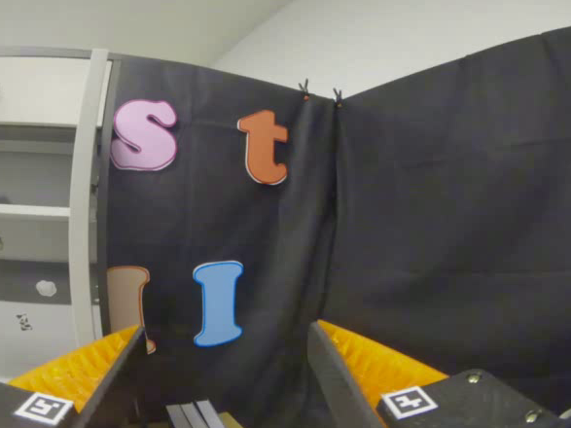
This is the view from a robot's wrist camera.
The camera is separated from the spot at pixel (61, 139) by four hundred ten millimetres.
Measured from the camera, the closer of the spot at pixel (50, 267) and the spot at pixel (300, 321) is the spot at pixel (50, 267).
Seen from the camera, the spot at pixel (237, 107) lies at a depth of eight hundred ninety-one millimetres.
